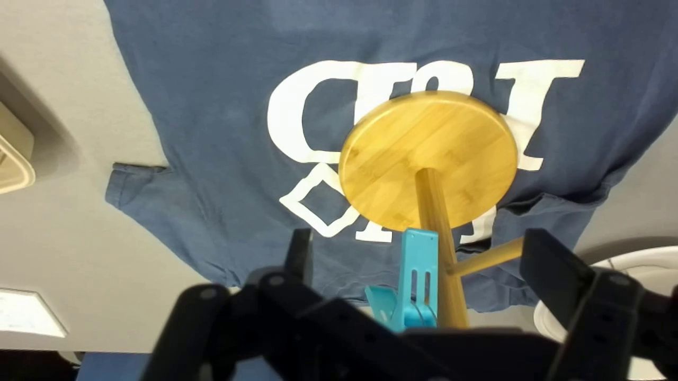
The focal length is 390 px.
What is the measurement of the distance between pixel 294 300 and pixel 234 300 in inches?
0.77

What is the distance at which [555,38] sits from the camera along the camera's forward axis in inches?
11.06

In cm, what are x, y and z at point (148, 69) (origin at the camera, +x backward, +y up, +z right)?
(-31.5, 9.9, -15.6)

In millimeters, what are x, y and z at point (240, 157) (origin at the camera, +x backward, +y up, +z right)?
(-368, 32, -95)

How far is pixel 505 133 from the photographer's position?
0.316m

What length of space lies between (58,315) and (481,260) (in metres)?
0.680

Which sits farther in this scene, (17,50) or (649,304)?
(17,50)

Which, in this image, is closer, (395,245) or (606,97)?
(606,97)

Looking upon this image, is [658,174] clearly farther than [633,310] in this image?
Yes

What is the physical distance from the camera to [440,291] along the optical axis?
0.247 metres

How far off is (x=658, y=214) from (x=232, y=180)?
42.8cm

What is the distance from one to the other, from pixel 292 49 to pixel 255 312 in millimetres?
236

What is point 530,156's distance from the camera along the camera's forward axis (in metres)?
0.345

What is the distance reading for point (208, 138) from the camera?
0.357 m

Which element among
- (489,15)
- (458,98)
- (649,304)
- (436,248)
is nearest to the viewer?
(649,304)

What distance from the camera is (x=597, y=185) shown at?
14.09 inches

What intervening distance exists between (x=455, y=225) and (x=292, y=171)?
0.169m

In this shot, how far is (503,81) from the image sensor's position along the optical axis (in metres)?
0.304

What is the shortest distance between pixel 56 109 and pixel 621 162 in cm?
50.7

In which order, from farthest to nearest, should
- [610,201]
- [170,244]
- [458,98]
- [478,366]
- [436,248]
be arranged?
[170,244], [610,201], [458,98], [436,248], [478,366]

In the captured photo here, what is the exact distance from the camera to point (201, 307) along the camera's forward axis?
102 millimetres

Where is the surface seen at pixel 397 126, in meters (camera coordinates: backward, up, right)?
(-0.319, 0.053, 0.046)

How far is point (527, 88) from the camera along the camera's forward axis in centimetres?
30.7
